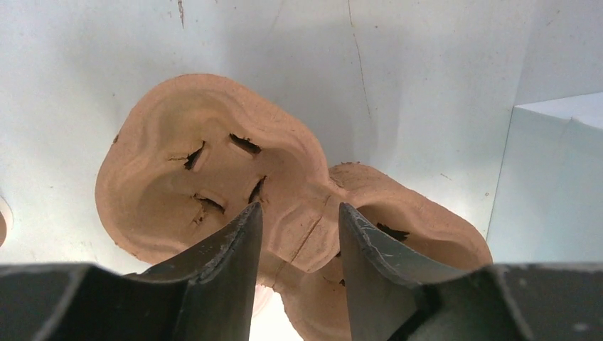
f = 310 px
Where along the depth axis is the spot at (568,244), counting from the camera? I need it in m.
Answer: ~0.249 m.
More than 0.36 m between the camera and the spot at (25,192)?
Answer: No.
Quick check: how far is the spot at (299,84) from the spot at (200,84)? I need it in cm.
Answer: ~10.3 cm.
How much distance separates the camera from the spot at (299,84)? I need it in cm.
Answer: ~23.1 cm.
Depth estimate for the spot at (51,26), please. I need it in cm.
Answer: ~18.8 cm.
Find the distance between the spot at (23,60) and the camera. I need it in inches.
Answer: ~7.6 in.
